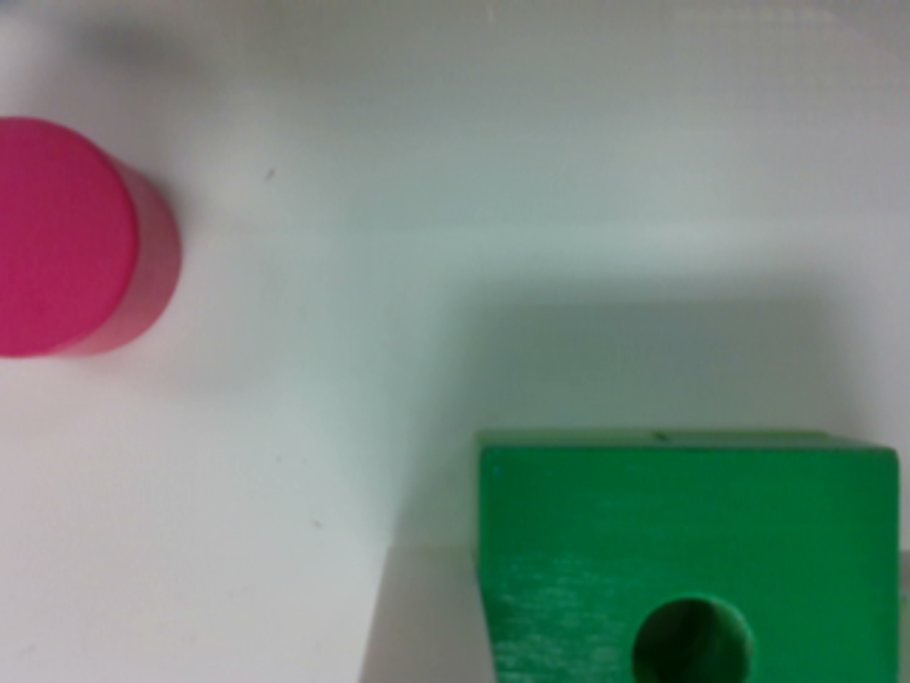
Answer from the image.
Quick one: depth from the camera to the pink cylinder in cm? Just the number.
12.4
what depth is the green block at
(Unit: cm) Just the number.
12.0
